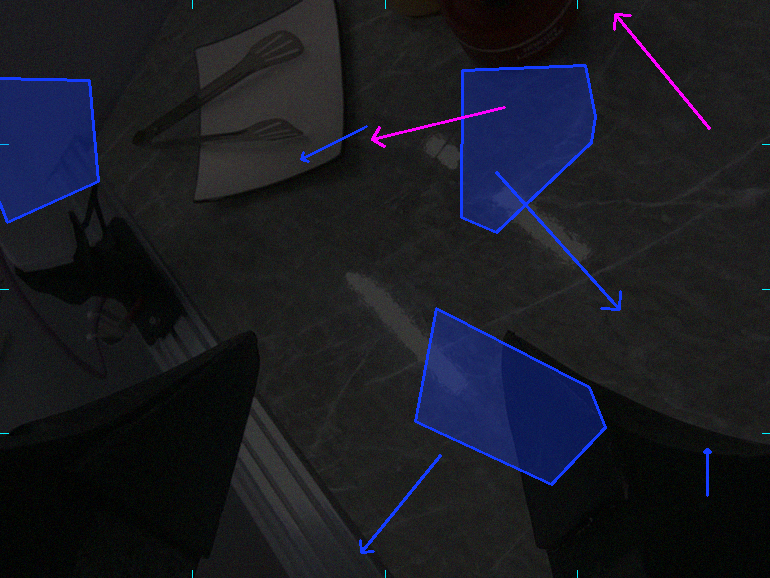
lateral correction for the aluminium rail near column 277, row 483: left
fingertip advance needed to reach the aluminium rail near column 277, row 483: 0.077 m
